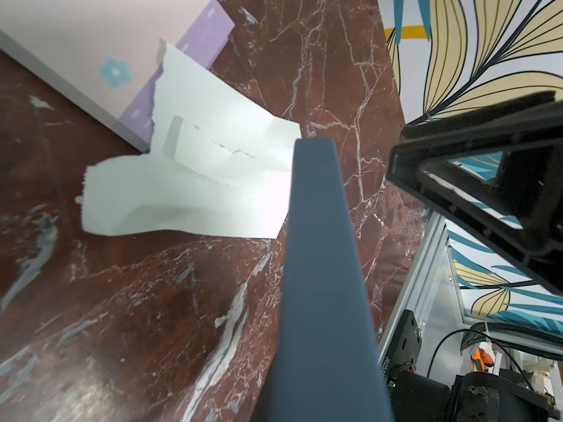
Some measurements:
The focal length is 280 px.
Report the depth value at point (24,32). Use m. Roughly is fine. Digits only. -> 0.11
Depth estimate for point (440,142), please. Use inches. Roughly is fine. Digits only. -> 4
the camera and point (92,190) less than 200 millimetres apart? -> Yes.
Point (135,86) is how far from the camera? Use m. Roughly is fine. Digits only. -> 0.14
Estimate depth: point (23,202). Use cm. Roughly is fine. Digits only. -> 12
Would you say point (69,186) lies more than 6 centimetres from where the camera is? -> Yes.
